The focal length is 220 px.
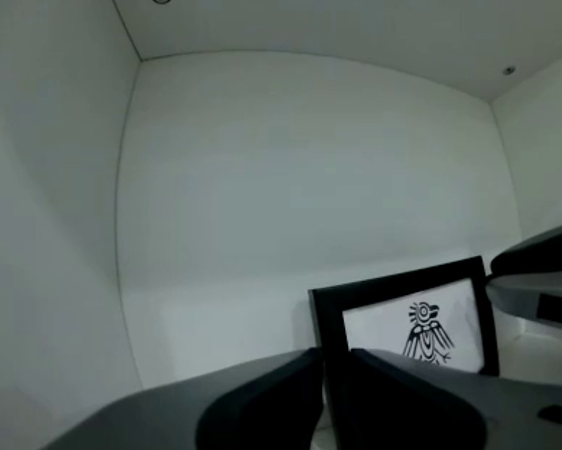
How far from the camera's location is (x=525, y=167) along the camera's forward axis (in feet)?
0.488

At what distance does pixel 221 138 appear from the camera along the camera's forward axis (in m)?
0.153

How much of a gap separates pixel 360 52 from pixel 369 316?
213mm

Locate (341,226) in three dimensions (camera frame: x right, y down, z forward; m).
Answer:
(0.042, 0.001, 0.149)

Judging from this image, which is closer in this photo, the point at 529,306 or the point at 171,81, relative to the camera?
the point at 529,306

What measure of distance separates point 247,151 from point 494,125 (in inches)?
11.48

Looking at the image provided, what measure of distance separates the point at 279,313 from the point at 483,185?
9.14 inches

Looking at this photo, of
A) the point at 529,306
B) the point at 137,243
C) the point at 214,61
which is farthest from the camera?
the point at 214,61

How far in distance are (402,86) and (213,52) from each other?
0.171m

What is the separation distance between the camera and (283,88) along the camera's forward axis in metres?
0.161

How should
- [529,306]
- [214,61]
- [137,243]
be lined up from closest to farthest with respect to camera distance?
[529,306] → [137,243] → [214,61]

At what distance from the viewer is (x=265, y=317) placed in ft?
0.454

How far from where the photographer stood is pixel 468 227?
155 mm

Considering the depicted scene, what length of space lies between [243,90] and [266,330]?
0.175 m

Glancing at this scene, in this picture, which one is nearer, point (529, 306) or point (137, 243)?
point (529, 306)

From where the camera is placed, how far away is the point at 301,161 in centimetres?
15.4

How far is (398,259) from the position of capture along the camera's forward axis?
0.148 m

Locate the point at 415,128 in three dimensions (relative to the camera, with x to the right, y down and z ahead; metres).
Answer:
(0.117, -0.091, 0.165)

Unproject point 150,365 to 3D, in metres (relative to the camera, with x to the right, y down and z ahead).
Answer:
(-0.095, 0.093, 0.130)

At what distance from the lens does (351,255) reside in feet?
0.481

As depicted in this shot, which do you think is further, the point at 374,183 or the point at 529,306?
the point at 374,183

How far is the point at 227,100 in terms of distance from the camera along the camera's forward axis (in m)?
0.158

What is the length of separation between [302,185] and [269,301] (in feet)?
0.268
